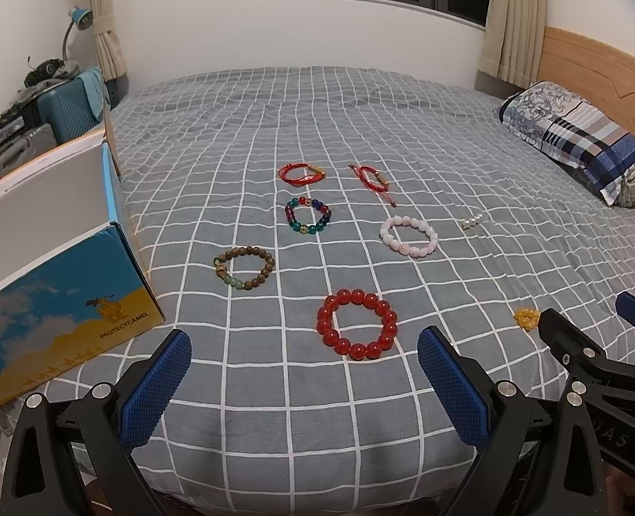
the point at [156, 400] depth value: 7.3 centimetres
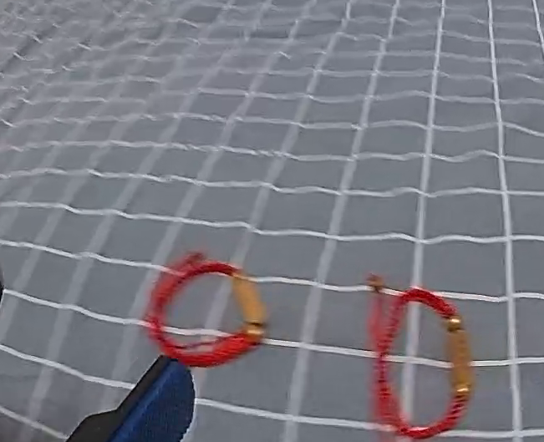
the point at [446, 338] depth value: 22.8 centimetres
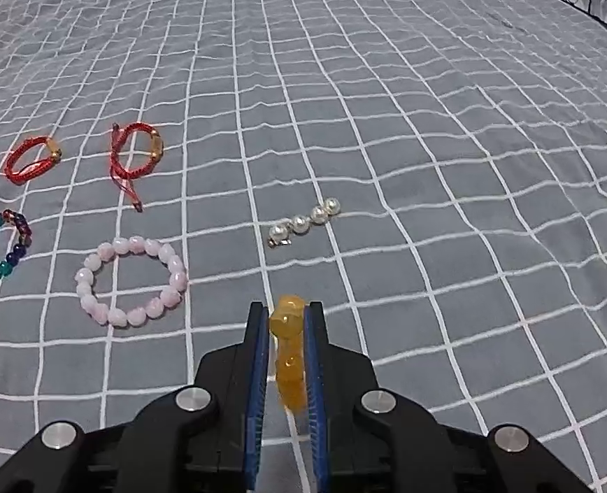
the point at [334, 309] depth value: 24.9 centimetres
